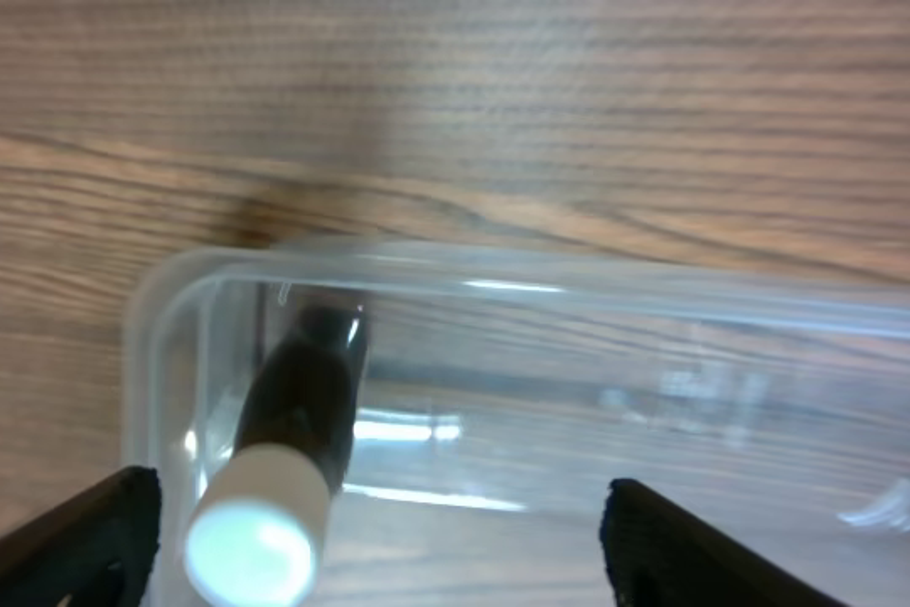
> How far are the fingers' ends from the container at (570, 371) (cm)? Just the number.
15.4
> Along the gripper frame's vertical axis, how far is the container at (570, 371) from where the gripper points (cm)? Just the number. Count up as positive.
-5.2
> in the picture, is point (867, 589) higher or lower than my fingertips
lower
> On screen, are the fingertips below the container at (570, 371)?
yes
